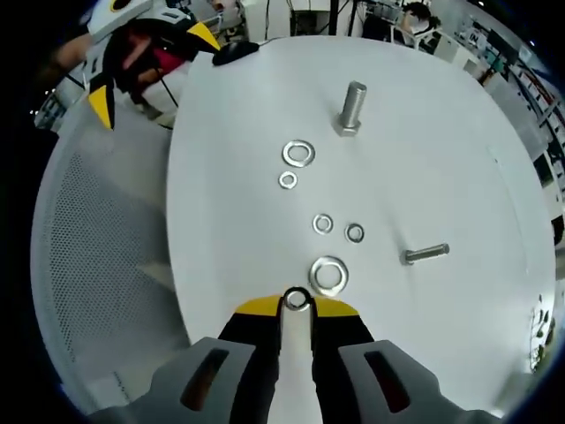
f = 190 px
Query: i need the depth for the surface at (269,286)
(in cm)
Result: 15.1
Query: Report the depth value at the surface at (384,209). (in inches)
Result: 6.6
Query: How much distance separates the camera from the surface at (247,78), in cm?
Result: 24.8
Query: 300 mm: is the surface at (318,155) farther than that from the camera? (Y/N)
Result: N.
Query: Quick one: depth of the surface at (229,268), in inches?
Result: 6.2
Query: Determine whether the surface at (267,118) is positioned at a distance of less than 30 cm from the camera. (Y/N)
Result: Y.
